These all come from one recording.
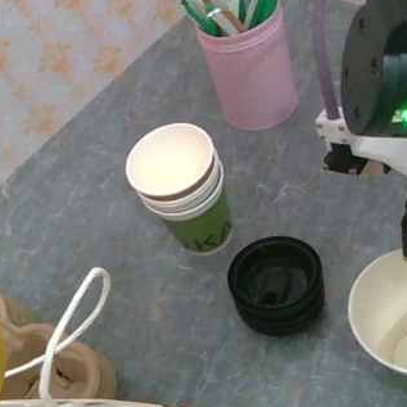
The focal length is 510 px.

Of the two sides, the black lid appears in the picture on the right.
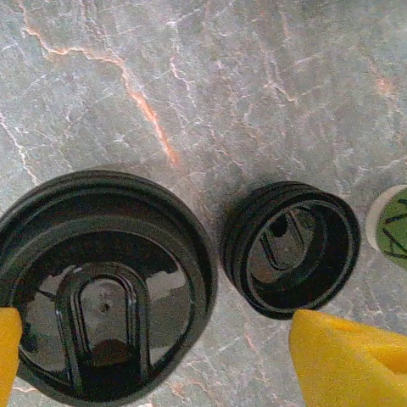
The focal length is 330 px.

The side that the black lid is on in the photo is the right.
